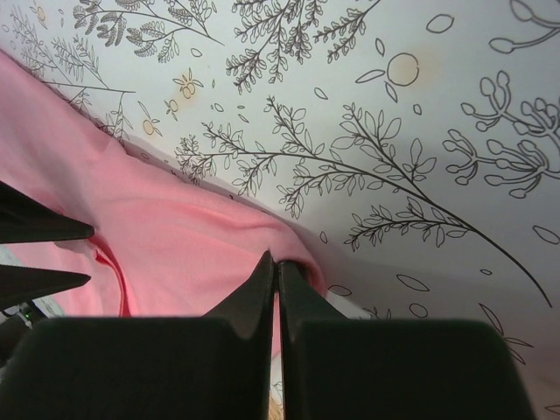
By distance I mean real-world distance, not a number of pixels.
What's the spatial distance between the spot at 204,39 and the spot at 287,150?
2.2 in.
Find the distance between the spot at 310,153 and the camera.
5.0 in.
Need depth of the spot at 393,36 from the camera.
3.7 in.
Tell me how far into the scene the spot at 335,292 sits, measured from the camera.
5.7 in.
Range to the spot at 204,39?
5.3 in.
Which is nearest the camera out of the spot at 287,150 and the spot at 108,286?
The spot at 287,150.
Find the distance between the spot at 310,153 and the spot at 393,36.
1.8 in.
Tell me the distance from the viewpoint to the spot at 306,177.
5.1 in.
